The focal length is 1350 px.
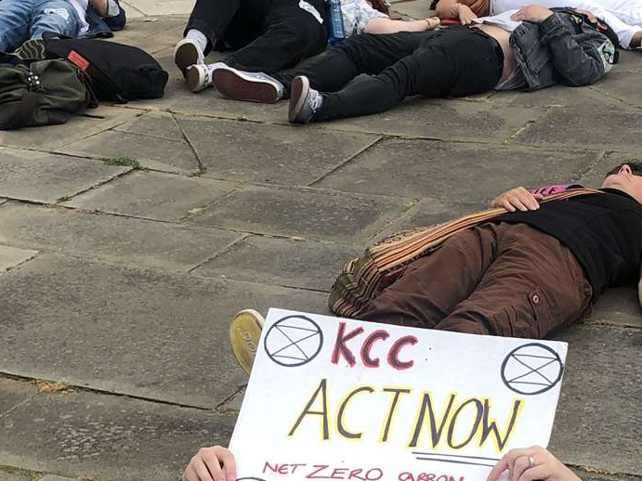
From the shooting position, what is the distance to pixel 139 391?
385 cm

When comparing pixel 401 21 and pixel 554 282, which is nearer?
pixel 554 282

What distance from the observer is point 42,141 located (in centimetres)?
634

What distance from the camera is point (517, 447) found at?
269 cm

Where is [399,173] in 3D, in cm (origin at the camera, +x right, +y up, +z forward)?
(33, 29, 578)

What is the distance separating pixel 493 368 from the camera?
113 inches

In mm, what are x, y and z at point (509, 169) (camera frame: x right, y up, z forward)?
(802, 301, 5765)

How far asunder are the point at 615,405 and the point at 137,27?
549 cm

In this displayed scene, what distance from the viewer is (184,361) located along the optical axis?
4.04 meters

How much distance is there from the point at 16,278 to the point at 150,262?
18.8 inches

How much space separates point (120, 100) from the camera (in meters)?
6.94

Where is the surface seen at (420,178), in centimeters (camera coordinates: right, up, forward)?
(42, 26, 569)

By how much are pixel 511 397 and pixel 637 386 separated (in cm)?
113

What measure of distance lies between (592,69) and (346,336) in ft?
14.6

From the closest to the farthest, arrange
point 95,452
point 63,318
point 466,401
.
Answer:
point 466,401 → point 95,452 → point 63,318

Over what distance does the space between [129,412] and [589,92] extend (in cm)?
396

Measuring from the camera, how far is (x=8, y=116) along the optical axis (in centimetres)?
645

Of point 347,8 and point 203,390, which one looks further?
point 347,8

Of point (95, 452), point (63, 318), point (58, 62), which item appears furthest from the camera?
point (58, 62)

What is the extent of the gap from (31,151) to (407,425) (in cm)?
380

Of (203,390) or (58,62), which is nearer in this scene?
(203,390)

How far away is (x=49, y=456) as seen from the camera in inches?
138

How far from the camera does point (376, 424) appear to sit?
9.23ft
